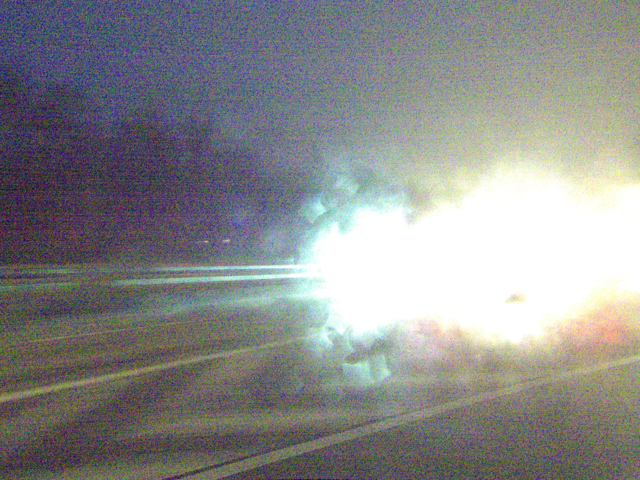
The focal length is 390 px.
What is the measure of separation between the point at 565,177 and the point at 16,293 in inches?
606

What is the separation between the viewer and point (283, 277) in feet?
60.6

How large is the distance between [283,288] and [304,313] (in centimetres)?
831

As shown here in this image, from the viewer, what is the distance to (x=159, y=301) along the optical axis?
13.8 meters

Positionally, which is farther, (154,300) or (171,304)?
(154,300)

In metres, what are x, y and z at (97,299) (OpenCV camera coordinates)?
(-7.29, 1.88, 12.73)

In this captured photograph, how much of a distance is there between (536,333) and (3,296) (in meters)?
13.1

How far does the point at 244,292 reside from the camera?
1685 centimetres

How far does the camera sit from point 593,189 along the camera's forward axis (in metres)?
11.4

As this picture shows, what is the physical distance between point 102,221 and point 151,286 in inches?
1664

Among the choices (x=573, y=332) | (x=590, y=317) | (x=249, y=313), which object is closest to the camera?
(x=573, y=332)

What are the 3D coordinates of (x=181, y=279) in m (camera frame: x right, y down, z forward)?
(-5.27, 1.44, 14.78)

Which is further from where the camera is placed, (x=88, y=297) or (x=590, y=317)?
(x=88, y=297)

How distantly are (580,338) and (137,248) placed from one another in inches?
1405

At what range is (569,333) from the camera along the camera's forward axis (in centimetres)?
659

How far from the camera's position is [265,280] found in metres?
17.6

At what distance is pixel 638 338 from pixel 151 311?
11.2 metres

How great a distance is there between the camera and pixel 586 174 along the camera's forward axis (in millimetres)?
10239

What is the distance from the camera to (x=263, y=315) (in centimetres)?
1023

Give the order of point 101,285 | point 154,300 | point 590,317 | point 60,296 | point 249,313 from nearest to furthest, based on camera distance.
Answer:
point 590,317 → point 249,313 → point 60,296 → point 101,285 → point 154,300

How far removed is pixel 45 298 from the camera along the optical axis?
1148 centimetres

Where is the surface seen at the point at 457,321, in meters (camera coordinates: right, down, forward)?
(2.85, 1.64, 8.25)

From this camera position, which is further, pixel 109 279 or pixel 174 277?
pixel 174 277
